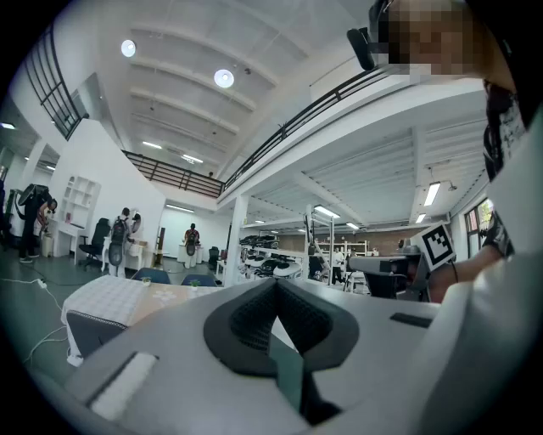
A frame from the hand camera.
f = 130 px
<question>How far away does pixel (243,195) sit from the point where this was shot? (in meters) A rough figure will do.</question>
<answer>3.26 meters</answer>
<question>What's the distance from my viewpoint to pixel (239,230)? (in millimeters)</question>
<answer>2946 millimeters</answer>
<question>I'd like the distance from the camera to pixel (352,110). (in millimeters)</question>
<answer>1092 millimeters</answer>
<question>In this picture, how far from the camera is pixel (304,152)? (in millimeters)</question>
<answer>1654 millimeters</answer>
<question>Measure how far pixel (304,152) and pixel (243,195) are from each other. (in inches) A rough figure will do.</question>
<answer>81 inches</answer>
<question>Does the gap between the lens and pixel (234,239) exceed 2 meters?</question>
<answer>yes</answer>
